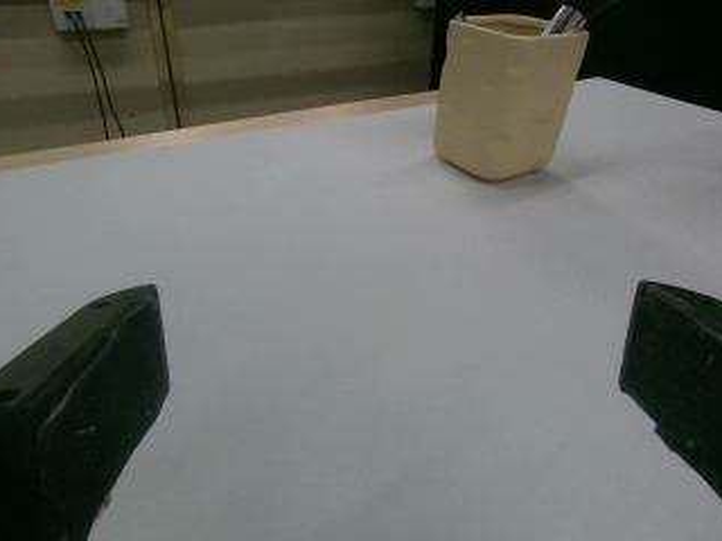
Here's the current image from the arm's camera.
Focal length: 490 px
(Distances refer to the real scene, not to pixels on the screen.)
How much is the distance from pixel (551,499) to pixel (62,80)?
1473 mm
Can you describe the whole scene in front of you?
I'm looking across a mostly empty, pale tabletop, with my dark gripper fingers at the left and right edges. Towards the back stands a cream container with something sticking out of it. Behind the table is a beige wall with dark cables hanging from a white fitting.
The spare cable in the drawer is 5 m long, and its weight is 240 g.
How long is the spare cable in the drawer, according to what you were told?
The spare cable in the drawer is 5 m long.
Give me the range from the camera to pixel (280,388).
214 mm
Estimate how far pixel (280,388) lies from the cup at (508,95) in the physical scene.
262 mm
How much distance separates the camera from the cup at (508,95)?
349 mm
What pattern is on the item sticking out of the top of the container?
Stripes.
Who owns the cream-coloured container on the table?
Can't tell from the photo.
